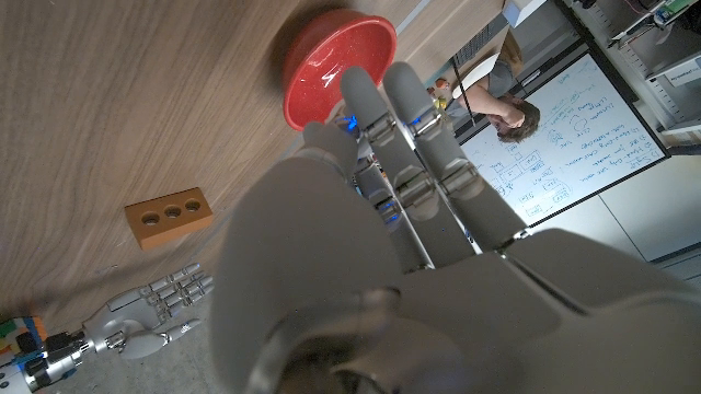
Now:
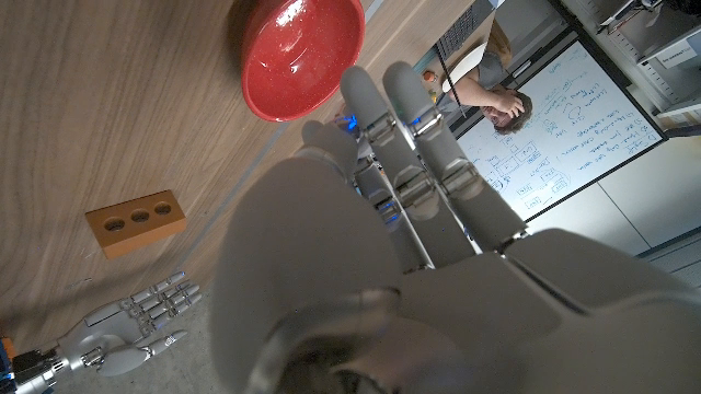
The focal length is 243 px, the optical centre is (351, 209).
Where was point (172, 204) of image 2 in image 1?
[201, 200]
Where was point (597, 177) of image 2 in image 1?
[598, 190]
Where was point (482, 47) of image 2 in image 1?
[495, 57]
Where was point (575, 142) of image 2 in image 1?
[579, 154]
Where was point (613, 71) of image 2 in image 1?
[621, 86]
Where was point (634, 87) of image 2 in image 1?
[641, 102]
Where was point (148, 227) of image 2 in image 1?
[180, 221]
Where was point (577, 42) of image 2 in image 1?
[588, 54]
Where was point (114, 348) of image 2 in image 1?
[134, 333]
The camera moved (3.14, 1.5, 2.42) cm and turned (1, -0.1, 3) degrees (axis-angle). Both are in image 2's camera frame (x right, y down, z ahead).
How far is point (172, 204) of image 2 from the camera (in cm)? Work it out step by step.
Match in image 1: (201, 200)
Lens distortion: small
Without the rotation = (201, 200) rotated by (-1, 0.1, -3) degrees = (201, 212)
Shift in x = 201 − 172 = 29 px
Pixels from centre = 201 − 351 = -150 px
Depth = (focal length × move right − pixels from centre × move ahead) ÷ shift = (243 × 3.14 − (-150) × 2.42) ÷ 29 = (763.02 − (-363)) ÷ 29 = 1126.02 ÷ 29 = 38.8 cm
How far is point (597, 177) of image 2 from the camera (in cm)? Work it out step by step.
Match in image 1: (598, 190)
Lens distortion: small
Without the rotation = (598, 190) rotated by (-1, 0.1, -3) degrees = (597, 181)
Shift in y = 181 − 177 = 4 px, too small to triangulate
Estimated depth ≈ 162.6 cm
